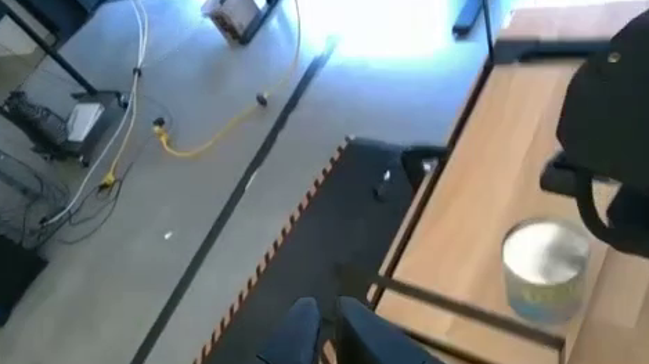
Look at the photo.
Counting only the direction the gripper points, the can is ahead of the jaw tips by 27.9 centimeters.
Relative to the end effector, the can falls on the right.
